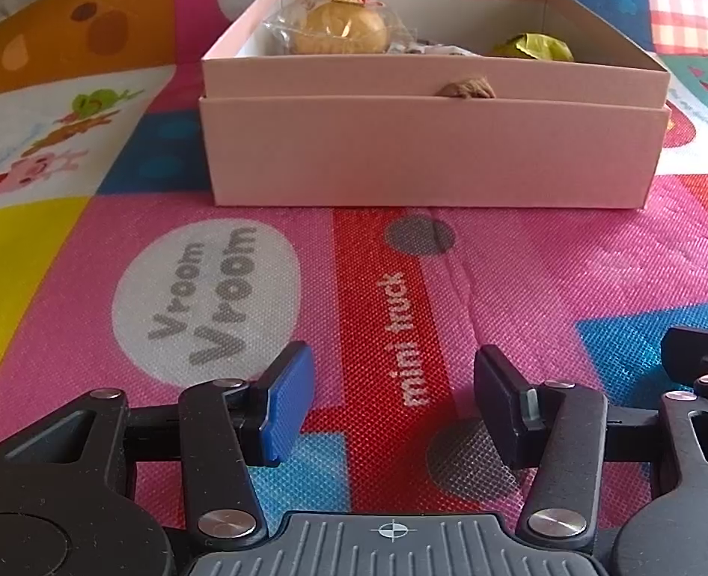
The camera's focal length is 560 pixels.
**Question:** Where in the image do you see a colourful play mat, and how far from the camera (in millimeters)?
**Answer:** 577,271, 206 millimetres

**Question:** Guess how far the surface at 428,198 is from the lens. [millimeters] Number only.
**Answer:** 235

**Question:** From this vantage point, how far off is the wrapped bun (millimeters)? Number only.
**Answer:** 290

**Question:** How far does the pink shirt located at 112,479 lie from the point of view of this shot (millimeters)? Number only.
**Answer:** Not in view.

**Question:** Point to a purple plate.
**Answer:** Not in frame.

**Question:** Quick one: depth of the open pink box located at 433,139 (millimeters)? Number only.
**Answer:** 217

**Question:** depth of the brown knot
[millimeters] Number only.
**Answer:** 201

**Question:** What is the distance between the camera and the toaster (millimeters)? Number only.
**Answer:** Not in the image.

